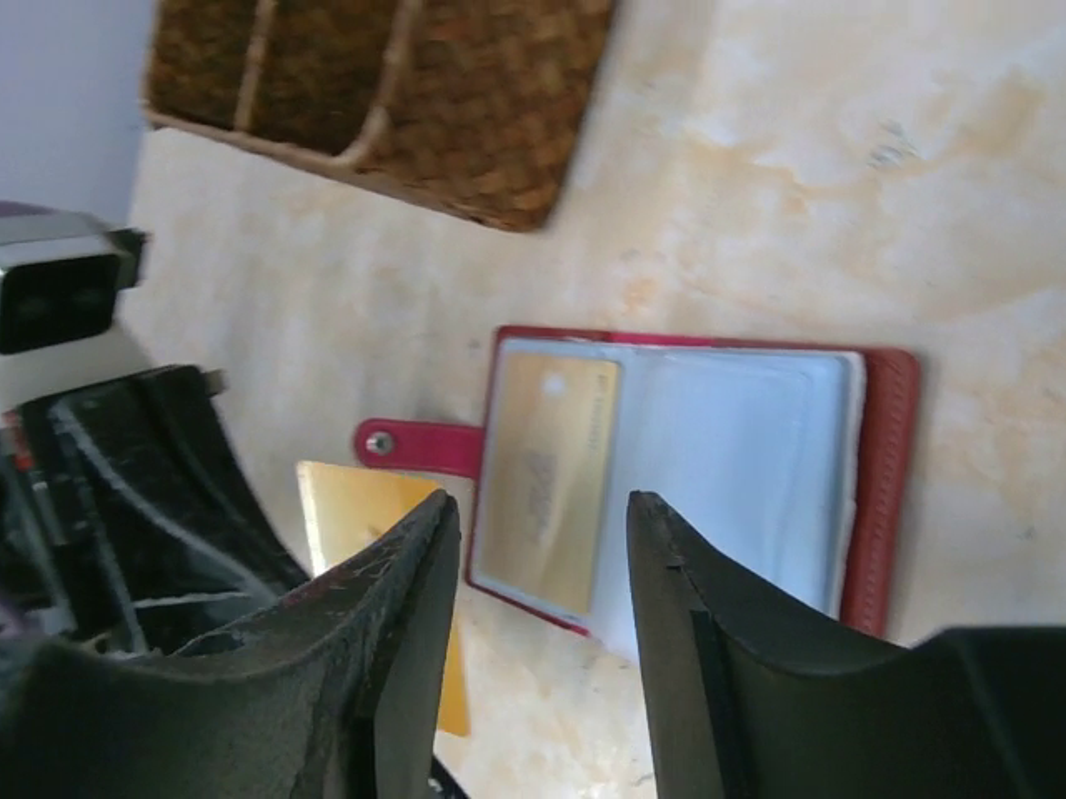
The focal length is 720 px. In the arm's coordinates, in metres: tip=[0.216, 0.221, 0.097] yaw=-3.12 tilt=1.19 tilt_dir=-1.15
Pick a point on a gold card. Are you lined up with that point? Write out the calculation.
Gold card: pixel (557, 392)
Spot straight below the gripper: (735, 508)
Gap right in the image ≈ -0.067 m
Gap up in the image ≈ 0.041 m
Image right, in the arm's axes = (cos(yaw), sin(yaw)) = (cos(-3.12), sin(-3.12)) = (-1.000, -0.022)
Image up, in the arm's axes = (-sin(yaw), cos(yaw)) = (0.022, -1.000)
Move = gap right × image right + gap up × image up = -0.067 × (-1.000, -0.022) + 0.041 × (0.022, -1.000) = (0.068, -0.040) m
Target = tip + move = (0.216, 0.221) + (0.068, -0.040) = (0.284, 0.181) m
Length of the move = √(0.068² + (-0.040)²) = 0.079 m
Lined up (within 0.02 m)? 0.079 ≥ 0.02, so no
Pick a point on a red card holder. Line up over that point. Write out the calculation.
Red card holder: pixel (400, 445)
Spot straight below the gripper: (735, 508)
Gap right in the image ≈ -0.142 m
Gap up in the image ≈ 0.026 m
Image right, in the arm's axes = (cos(yaw), sin(yaw)) = (cos(-3.12), sin(-3.12)) = (-1.000, -0.022)
Image up, in the arm's axes = (-sin(yaw), cos(yaw)) = (0.022, -1.000)
Move = gap right × image right + gap up × image up = -0.142 × (-1.000, -0.022) + 0.026 × (0.022, -1.000) = (0.143, -0.023) m
Target = tip + move = (0.216, 0.221) + (0.143, -0.023) = (0.359, 0.198) m
Length of the move = √(0.143² + (-0.023)²) = 0.145 m
Lined up before moving (within 0.02 m)? 0.145 ≥ 0.02, so no
